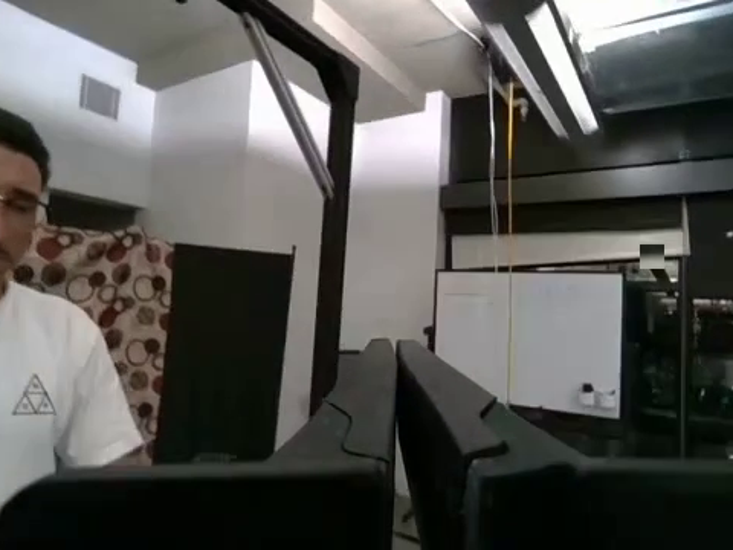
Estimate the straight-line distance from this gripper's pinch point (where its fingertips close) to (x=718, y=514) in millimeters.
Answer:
76

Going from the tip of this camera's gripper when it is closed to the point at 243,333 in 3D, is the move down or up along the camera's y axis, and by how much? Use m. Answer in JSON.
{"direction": "down", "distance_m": 0.300}

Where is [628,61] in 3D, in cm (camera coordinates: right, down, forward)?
(140.2, -114.3, 266.3)

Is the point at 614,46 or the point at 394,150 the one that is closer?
the point at 614,46

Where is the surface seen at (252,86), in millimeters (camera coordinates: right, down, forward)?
(-734, -1214, 3161)

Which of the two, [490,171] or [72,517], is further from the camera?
[490,171]

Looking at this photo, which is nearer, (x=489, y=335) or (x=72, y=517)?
(x=72, y=517)

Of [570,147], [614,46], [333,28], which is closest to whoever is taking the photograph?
[614,46]

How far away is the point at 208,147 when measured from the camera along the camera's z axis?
3.273 metres

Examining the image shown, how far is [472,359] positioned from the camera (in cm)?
326.3

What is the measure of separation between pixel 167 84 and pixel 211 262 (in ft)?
5.591

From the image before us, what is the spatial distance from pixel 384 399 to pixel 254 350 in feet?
8.994

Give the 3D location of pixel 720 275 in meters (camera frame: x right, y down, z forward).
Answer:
(2.104, 0.004, 2.973)

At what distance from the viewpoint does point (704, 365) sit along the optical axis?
3066mm

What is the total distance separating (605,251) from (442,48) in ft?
5.672

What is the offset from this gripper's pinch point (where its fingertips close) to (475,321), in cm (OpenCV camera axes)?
(70.8, 28.7, 316.9)

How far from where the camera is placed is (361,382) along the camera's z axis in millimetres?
81

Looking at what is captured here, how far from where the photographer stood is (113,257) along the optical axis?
7.256ft

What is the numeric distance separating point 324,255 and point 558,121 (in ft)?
5.785

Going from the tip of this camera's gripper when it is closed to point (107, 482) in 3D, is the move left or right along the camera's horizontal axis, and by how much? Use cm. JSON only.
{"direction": "left", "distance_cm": 2.6}

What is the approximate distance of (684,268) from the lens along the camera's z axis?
3065 millimetres

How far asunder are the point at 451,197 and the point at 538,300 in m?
1.118

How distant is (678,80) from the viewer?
9.134 ft

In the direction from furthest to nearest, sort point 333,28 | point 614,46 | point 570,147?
point 570,147
point 333,28
point 614,46

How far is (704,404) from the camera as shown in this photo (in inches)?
120.30

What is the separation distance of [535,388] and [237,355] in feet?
5.914

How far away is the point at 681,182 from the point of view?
3067mm
